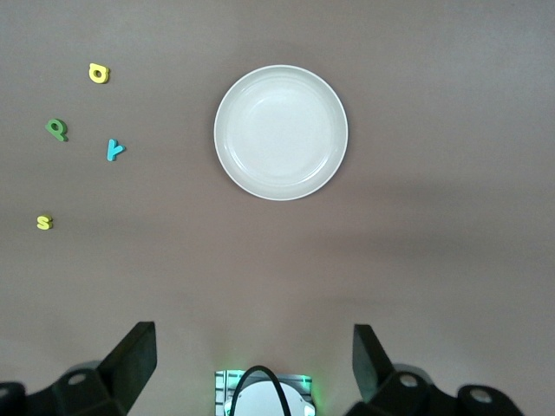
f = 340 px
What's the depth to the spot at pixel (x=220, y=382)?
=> The spot at pixel (x=220, y=382) sits about 68.6 centimetres away.
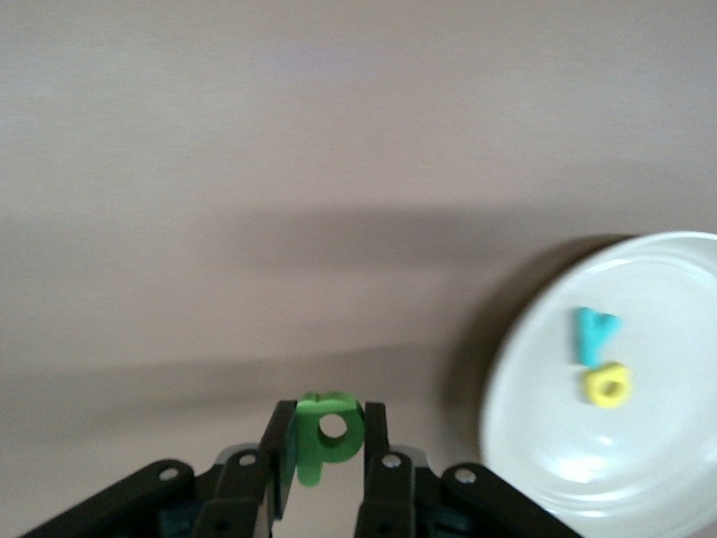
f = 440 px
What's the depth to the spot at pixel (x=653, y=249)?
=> The spot at pixel (x=653, y=249) sits about 22.9 centimetres away.
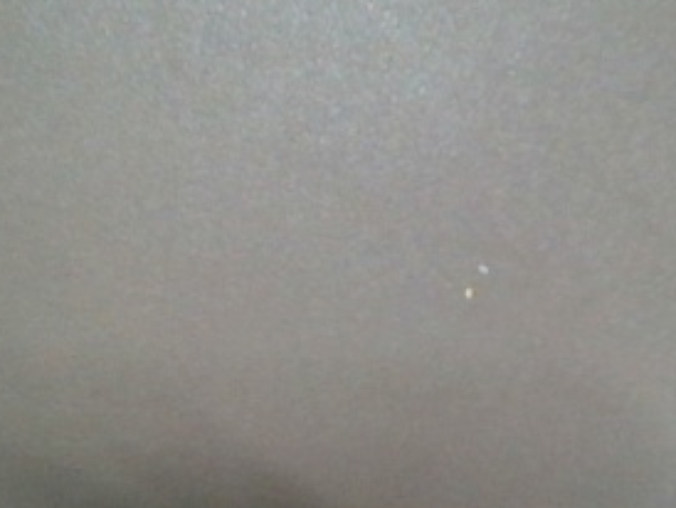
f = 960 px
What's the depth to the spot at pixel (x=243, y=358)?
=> The spot at pixel (x=243, y=358) sits about 15.4 centimetres away.
